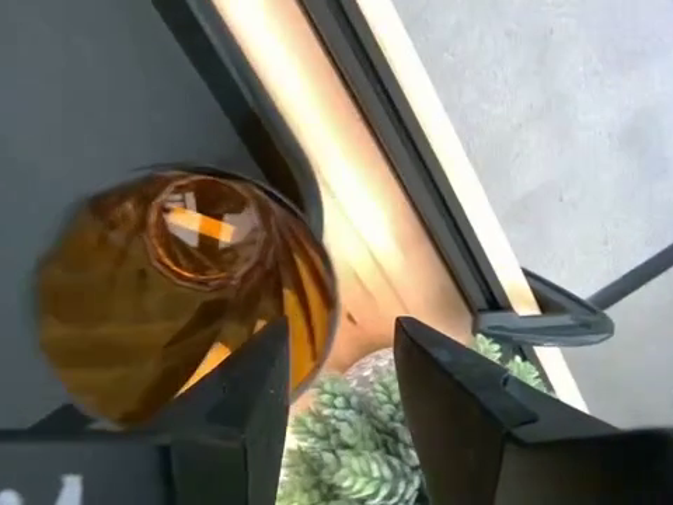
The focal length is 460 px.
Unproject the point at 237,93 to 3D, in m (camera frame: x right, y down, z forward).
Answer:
(-0.053, -0.085, 0.240)

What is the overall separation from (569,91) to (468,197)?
2.783 feet

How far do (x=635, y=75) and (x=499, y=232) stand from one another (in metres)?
0.953

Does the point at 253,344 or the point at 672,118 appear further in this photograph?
the point at 672,118

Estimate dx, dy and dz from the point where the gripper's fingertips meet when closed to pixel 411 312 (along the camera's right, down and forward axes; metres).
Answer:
(0.046, 0.020, 0.194)

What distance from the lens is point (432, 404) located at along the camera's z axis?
3.34 inches

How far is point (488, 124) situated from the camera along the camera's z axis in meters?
0.946

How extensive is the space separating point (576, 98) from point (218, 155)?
970 mm

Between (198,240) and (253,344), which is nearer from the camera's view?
(253,344)

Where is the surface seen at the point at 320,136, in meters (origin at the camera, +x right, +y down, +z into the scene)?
(-0.009, -0.065, 0.254)

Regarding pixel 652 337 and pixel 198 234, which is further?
pixel 652 337

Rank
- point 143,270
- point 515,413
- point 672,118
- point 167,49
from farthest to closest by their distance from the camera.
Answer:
1. point 672,118
2. point 143,270
3. point 167,49
4. point 515,413

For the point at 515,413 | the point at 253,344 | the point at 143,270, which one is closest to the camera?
the point at 515,413

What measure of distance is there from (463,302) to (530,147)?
79.4cm

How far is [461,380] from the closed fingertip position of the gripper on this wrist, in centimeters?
4.0

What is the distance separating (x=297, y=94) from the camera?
245 mm

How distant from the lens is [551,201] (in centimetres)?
104.1

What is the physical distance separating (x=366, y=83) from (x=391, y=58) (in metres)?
0.022

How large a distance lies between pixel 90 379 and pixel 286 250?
13.7cm

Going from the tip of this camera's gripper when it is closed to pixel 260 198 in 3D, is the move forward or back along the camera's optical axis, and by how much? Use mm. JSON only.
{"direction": "forward", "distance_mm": 142}

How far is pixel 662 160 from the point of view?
1.088 m

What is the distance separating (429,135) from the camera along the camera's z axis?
272 millimetres

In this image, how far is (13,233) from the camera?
22.7 centimetres

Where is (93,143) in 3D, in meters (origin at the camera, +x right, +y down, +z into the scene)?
(-0.127, -0.056, 0.227)

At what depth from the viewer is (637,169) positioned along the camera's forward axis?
1.075m

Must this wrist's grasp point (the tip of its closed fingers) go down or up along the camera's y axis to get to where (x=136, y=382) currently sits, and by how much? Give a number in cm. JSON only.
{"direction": "down", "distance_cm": 5.7}

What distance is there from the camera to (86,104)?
22.1cm
